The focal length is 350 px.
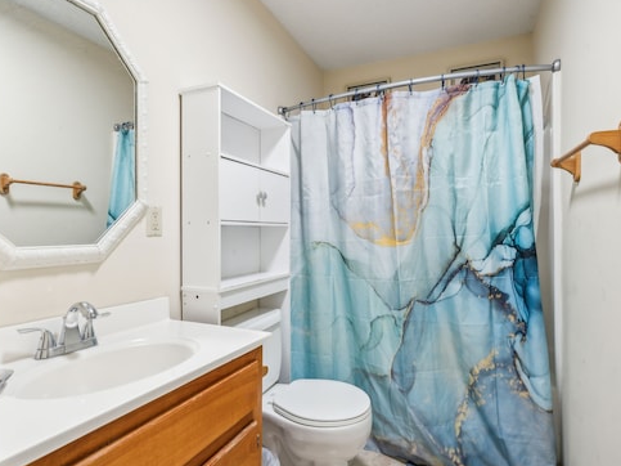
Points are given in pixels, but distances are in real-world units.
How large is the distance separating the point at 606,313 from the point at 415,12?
1.84 meters

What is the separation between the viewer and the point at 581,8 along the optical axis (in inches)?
48.0

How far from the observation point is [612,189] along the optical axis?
988 millimetres

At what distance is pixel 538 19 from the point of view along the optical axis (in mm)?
1969

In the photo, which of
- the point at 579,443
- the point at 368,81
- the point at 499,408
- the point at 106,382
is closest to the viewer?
the point at 106,382

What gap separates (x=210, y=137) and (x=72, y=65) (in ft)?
1.49

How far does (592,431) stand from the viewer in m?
1.16

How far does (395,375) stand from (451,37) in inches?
83.4

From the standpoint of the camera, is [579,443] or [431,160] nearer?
[579,443]

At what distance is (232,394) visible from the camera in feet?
3.32

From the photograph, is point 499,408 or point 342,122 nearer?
point 499,408

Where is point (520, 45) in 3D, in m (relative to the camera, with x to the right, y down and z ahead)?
(1.36, -1.21, 2.20)

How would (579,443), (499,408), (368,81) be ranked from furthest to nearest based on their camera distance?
1. (368,81)
2. (499,408)
3. (579,443)

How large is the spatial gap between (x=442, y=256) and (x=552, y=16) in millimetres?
1276

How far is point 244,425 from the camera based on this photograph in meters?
1.07

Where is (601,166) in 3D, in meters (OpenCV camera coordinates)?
(0.93, -0.21, 1.07)

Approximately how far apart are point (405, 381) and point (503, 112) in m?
1.40

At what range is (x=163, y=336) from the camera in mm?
1193

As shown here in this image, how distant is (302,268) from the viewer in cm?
200

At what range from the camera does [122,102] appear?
1270 millimetres

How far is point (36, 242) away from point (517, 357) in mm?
1867

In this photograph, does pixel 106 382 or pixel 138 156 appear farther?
pixel 138 156

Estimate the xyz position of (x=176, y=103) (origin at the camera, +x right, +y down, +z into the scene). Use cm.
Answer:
(-53, -51, 145)
